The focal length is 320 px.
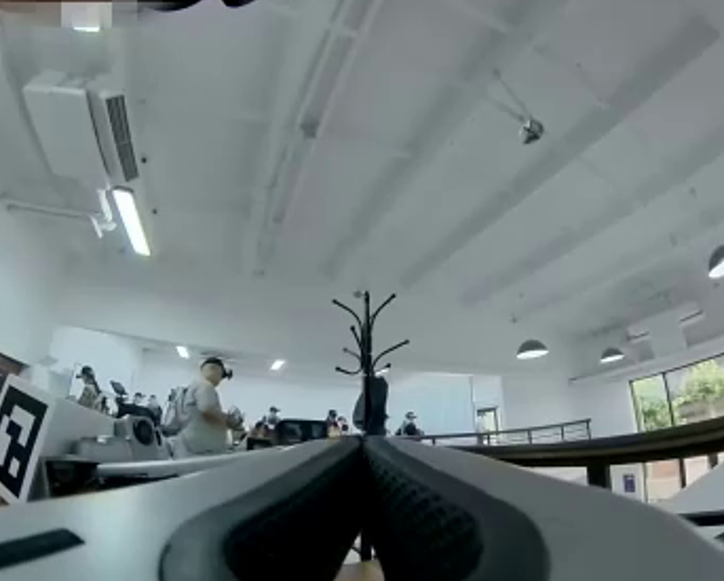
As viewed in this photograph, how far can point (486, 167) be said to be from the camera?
153.14 inches

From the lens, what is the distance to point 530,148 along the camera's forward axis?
3.586 meters

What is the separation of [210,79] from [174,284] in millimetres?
3703

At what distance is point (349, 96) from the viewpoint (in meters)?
2.975

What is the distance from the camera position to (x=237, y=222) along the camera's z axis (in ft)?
14.670

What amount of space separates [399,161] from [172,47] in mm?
2770

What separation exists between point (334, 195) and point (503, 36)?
2.767 m

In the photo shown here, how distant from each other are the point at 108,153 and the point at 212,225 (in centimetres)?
218.4

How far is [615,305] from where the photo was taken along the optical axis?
20.970 ft

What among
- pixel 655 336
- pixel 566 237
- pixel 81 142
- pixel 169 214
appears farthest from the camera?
pixel 655 336

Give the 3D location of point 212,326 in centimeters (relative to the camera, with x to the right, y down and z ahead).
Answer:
(-258.6, 63.0, 521.5)

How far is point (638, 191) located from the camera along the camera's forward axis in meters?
3.893

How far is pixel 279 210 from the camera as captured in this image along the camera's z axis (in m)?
4.108

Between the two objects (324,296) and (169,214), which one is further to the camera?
(324,296)

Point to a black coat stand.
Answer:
[362,332]

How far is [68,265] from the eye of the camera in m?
4.483

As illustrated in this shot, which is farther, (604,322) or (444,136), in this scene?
(604,322)

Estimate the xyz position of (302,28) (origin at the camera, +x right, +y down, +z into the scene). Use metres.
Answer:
(-0.475, -2.107, 2.114)
